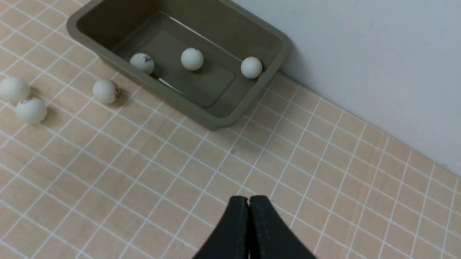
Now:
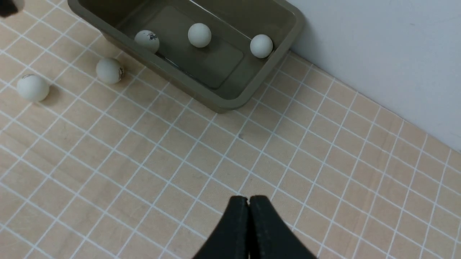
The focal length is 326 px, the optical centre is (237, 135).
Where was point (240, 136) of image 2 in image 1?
[232, 152]
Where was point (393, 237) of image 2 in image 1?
[381, 248]
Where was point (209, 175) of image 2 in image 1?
[202, 189]
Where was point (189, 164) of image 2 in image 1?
[182, 179]
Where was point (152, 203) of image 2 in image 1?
[146, 217]
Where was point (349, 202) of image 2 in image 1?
[338, 214]
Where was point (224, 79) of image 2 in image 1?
[216, 98]
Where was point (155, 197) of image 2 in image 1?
[149, 211]
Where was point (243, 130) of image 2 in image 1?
[235, 146]
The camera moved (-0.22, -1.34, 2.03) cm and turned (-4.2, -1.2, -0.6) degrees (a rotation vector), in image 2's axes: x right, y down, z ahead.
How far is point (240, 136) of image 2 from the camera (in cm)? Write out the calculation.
In image 1: (232, 152)
Lens distortion: small
Corrected for the turn = (232, 152) rotated by (4.2, 1.2, 0.6) degrees = (239, 128)
Parallax in y = 128 - 136 = -8 px, too small to triangulate
Estimated depth ~ 52.7 cm
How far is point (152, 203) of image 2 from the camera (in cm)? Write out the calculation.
In image 1: (146, 217)
Lens distortion: small
Corrected for the turn = (146, 217) rotated by (4.2, 1.2, 0.6) degrees = (154, 191)
Parallax in y = 191 - 203 = -12 px
Pixels from centre = 191 - 135 = 56 px
Depth = (focal length * move down - pixels from centre * move ahead) / parallax = (326 * (-1.34) - 56 * 2.03) / (-12) = (-436.84 - 113.68) / (-12) = -550.52 / (-12) = 45.9 cm
